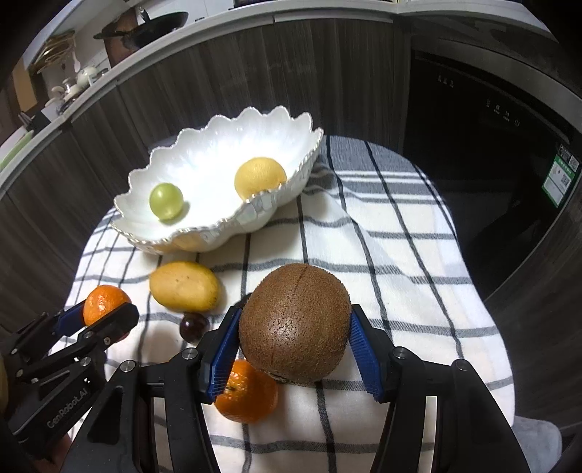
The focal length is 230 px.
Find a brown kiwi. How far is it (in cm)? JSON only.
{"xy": [294, 327], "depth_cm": 8.8}
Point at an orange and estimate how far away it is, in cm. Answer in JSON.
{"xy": [247, 400], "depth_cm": 11.2}
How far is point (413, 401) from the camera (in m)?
0.05
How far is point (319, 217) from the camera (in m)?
0.24
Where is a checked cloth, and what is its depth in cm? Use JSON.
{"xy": [368, 219], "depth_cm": 23.0}
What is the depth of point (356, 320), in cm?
9.6
